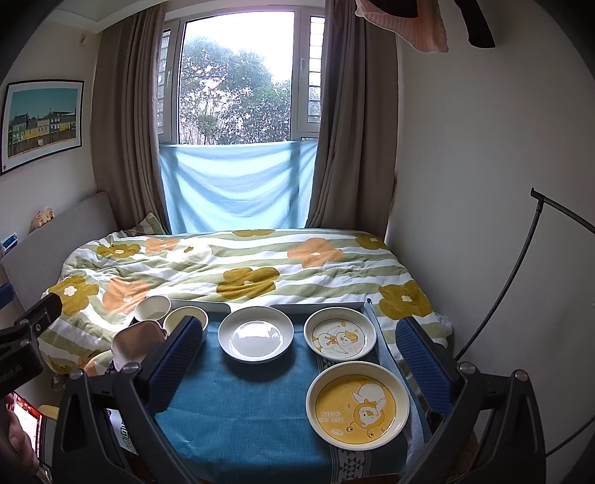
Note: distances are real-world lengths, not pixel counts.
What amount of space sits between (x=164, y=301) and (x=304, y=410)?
483 mm

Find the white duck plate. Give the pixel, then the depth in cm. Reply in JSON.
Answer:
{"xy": [340, 336], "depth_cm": 55.8}

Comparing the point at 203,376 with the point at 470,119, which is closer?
the point at 203,376

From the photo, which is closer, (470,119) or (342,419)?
(342,419)

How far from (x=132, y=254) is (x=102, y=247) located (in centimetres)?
24.4

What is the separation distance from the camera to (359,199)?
1.62 m

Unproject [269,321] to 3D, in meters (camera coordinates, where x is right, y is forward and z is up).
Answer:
(-0.076, 0.589, -0.182)

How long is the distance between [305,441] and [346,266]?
963mm

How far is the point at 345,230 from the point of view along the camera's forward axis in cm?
165.5

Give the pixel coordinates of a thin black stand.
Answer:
(533, 230)

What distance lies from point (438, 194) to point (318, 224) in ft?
2.94

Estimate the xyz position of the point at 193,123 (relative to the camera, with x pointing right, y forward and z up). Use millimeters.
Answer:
(-798, 1405, 990)

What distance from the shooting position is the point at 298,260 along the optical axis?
1.24 meters

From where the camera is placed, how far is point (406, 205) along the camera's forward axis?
4.432 feet

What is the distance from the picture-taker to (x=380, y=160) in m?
1.43

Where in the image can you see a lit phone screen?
(28, 417)

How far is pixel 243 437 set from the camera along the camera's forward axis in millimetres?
316

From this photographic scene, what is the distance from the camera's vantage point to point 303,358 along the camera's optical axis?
0.50m

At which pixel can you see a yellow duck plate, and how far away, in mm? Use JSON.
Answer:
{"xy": [357, 404], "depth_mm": 378}

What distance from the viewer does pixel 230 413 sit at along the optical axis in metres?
0.36
